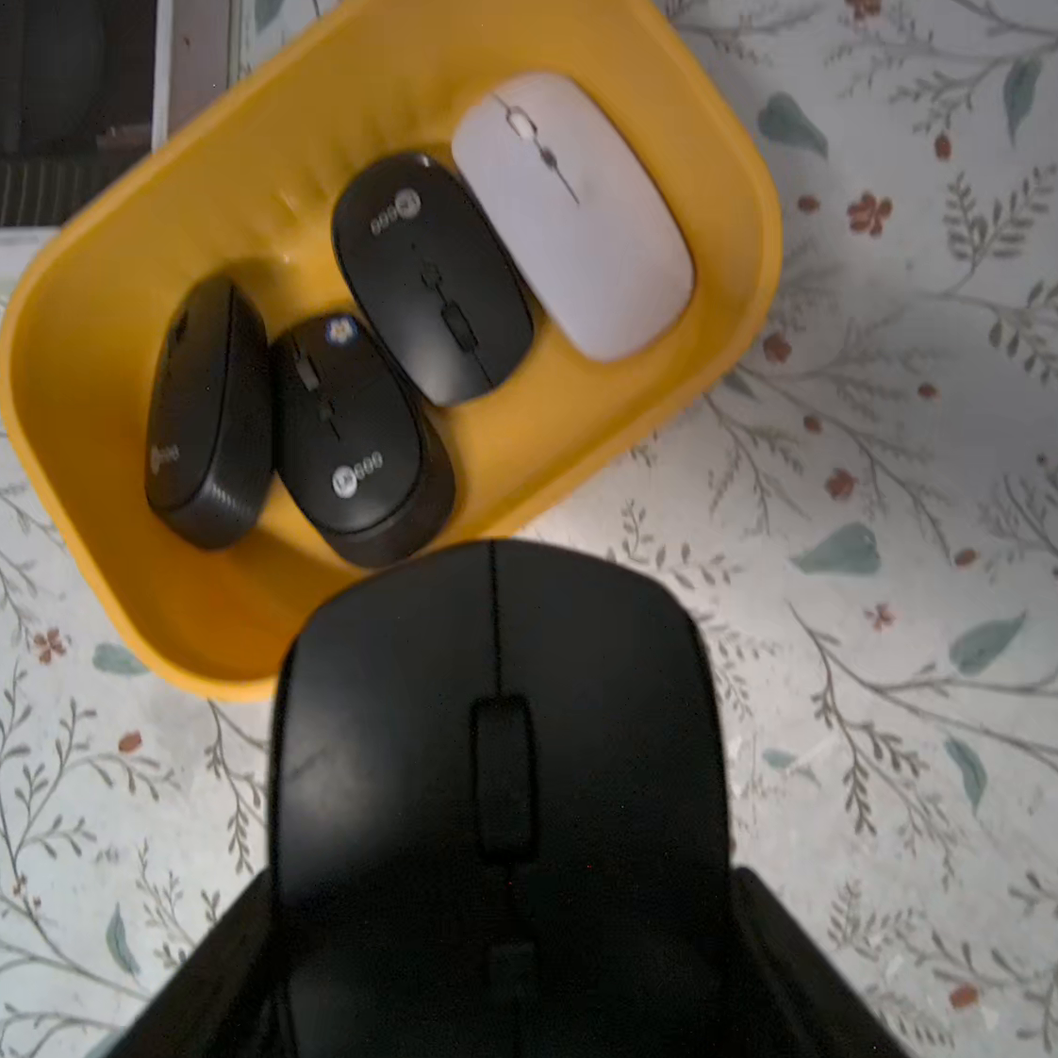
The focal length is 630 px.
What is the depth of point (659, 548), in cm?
25.5
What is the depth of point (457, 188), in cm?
24.1
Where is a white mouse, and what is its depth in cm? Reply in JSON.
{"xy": [557, 179], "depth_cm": 24.0}
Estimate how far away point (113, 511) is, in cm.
23.0
